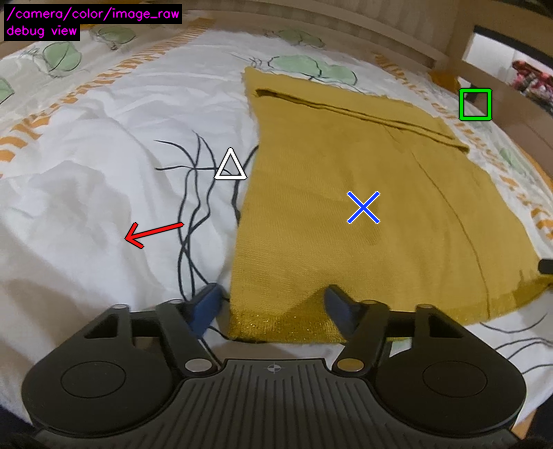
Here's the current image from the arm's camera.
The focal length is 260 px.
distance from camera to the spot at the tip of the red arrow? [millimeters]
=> About 132 millimeters.
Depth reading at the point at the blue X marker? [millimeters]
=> About 193 millimeters.
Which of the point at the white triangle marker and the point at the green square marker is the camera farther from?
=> The point at the green square marker.
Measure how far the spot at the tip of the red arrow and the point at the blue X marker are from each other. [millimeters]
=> About 168 millimeters.
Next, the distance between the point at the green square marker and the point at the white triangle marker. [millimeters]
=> About 1407 millimeters.
